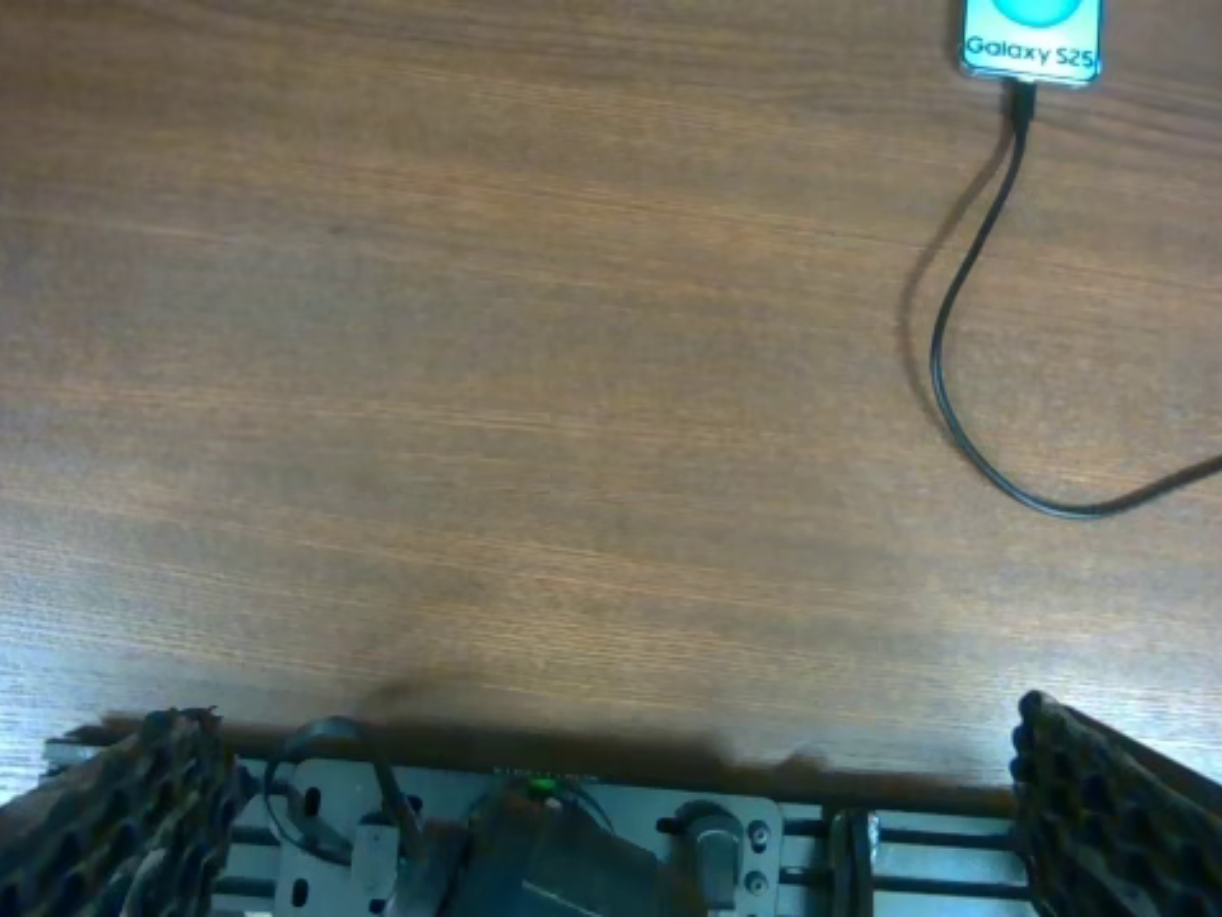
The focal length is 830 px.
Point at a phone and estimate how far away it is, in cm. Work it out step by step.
Position in the image: (1029, 39)
Edges: (963, 43), (1101, 43)
Size in the image = 1101 - 963 = 138 px
Real size: about 6.9 cm
Distance = focal length * real size / size in the image = 830 * 6.9 / 138 = 41.5 cm
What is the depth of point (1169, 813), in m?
0.073
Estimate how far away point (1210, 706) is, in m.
0.386
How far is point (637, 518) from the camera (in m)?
0.373
